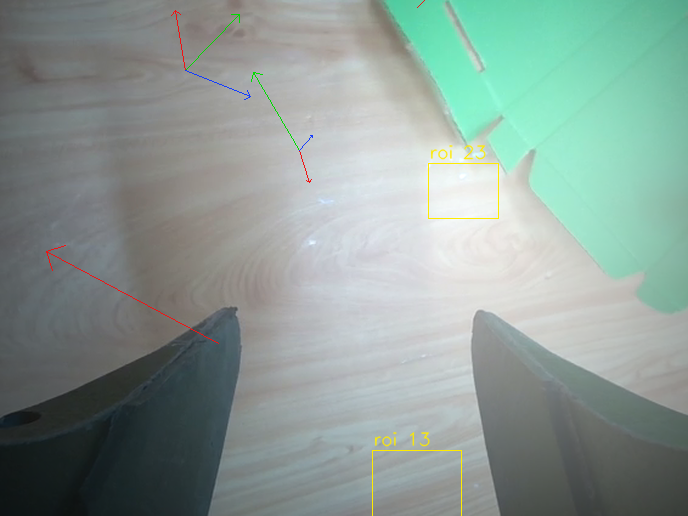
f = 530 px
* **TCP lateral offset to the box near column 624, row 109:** 13.2cm to the right
